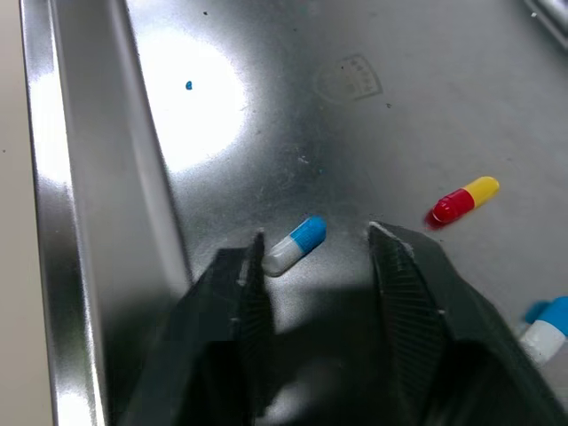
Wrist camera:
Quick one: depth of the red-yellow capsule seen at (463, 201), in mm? 104 millimeters.
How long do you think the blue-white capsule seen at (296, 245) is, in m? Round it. 0.02 meters.
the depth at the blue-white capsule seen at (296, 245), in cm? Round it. 10 centimeters.
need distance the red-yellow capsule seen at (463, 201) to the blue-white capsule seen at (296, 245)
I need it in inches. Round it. 2 inches.
